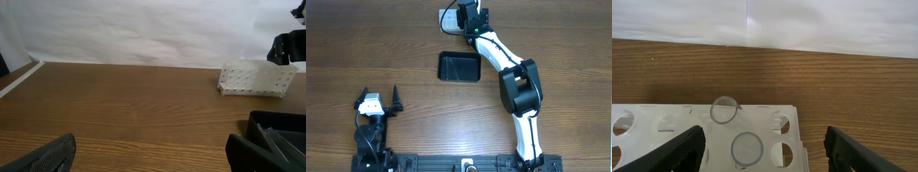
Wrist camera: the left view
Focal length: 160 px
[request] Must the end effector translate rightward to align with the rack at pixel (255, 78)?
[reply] yes
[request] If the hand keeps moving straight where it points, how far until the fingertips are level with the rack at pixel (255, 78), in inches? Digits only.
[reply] 13.1
